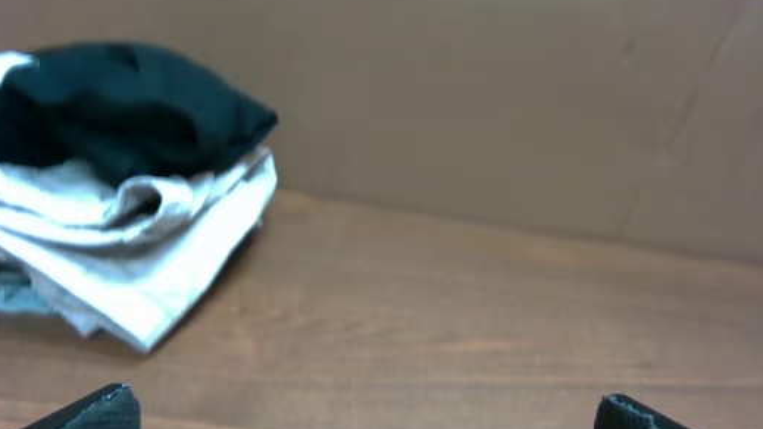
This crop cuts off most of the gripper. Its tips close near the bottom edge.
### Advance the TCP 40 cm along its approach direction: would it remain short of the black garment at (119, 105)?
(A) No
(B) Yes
(A) No

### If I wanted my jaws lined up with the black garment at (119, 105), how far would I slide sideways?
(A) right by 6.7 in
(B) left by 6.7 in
(B) left by 6.7 in

